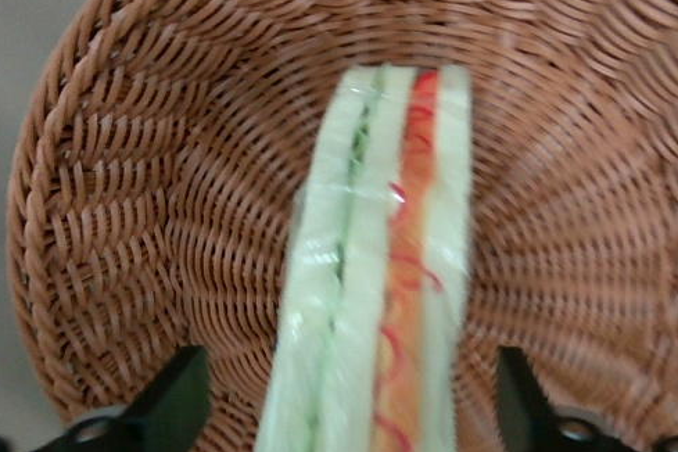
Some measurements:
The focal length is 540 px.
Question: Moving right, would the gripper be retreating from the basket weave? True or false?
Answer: false

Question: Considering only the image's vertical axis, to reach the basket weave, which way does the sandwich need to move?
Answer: up

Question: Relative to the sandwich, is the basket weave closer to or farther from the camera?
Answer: farther

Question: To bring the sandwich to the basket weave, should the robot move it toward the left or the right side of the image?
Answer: right

